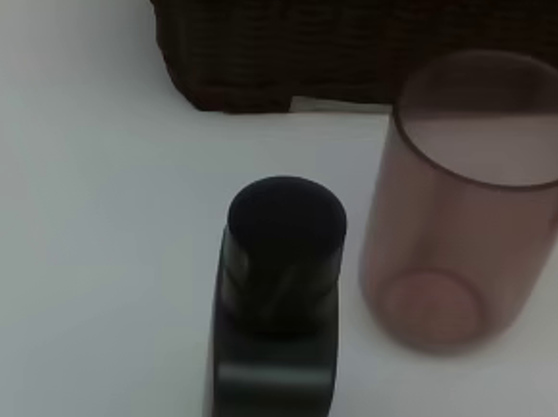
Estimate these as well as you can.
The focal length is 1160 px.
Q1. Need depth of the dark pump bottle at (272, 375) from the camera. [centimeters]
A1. About 31.3 centimeters.

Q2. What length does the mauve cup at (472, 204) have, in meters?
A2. About 0.107 meters.

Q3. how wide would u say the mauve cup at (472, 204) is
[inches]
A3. About 2.4 inches.

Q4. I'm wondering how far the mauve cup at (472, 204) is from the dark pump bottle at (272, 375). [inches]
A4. About 4.0 inches.

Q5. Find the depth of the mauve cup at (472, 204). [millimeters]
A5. About 366 millimeters.

